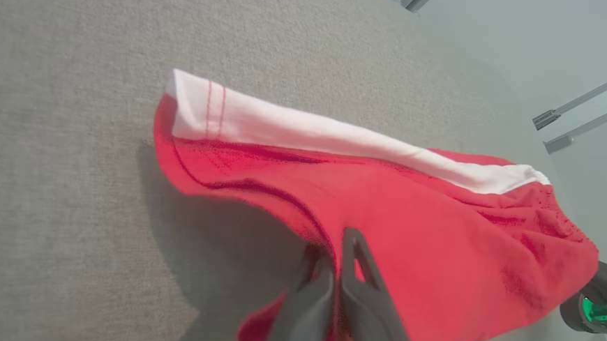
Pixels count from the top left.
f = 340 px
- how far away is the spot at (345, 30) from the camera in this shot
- Depth: 330 mm.
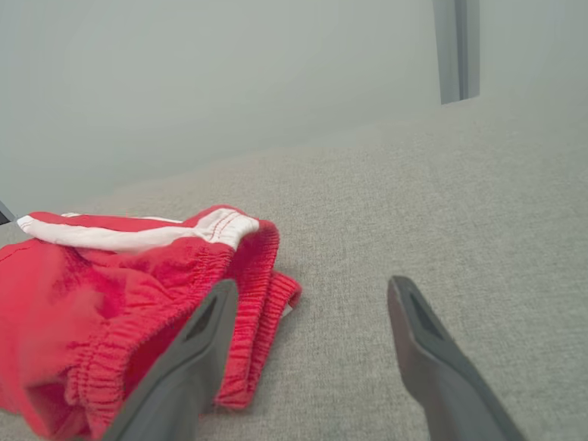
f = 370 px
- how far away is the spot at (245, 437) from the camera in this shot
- Depth: 145 mm.
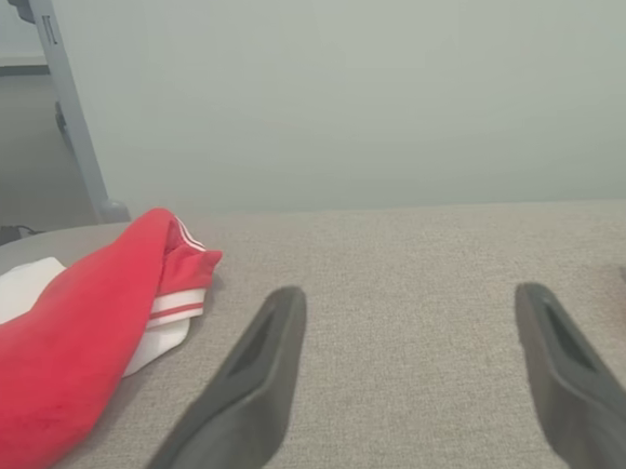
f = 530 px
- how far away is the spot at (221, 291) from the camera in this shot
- Depth: 410 mm.
